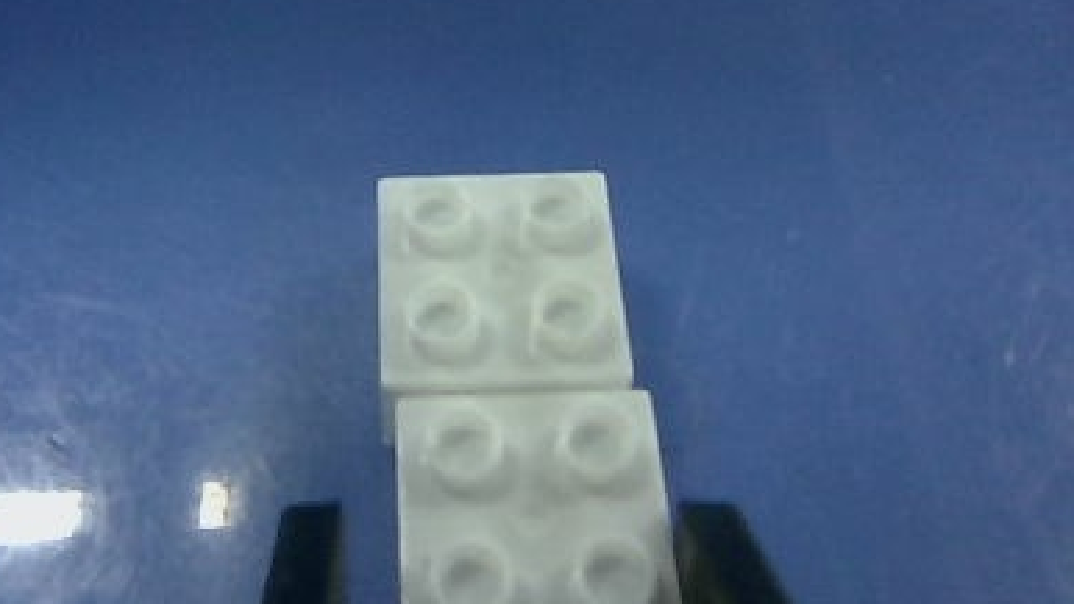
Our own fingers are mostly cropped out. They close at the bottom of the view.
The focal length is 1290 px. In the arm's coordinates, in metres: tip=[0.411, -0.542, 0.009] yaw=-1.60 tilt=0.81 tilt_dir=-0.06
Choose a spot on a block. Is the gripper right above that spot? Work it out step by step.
Block: at (535, 552)
Where the gripper would land: (509, 580)
Offset right in the image: about 0.002 m
Offset up in the image: about -0.001 m
Image right, in the arm's axes = (cos(yaw), sin(yaw)) = (cos(-1.60), sin(-1.60)) = (-0.029, -1.000)
Image up, in the arm's axes = (-sin(yaw), cos(yaw)) = (1.000, -0.029)
Move = offset right * image right + offset up * image up = 0.002 * (-0.029, -1.000) + (-0.001) * (1.000, -0.029) = (-0.001, -0.002) m
Goal = tip + move = (0.411, -0.542) + (-0.001, -0.002) = (0.410, -0.544) m
Distance to move = sqrt((-0.001)^2 + (-0.002)^2) = 0.002 m
Lined up (within 0.02 m)? 0.002 < 0.02, so yes
